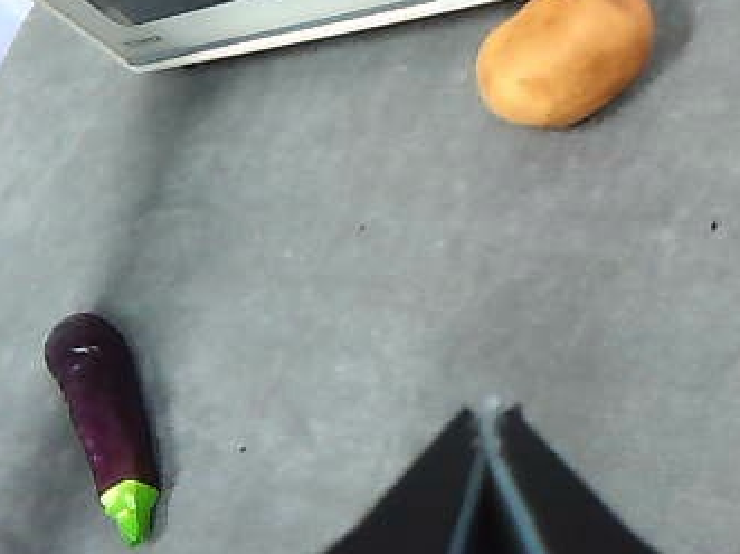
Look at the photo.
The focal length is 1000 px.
Does the spot at (405, 72) lie beyond 120cm of the camera?
a. No
b. Yes
a
Does the worktop at (437, 264) lie beyond 90cm of the camera?
a. Yes
b. No
b
Does the spot at (479, 365) lie beyond 81cm of the camera?
a. No
b. Yes
a
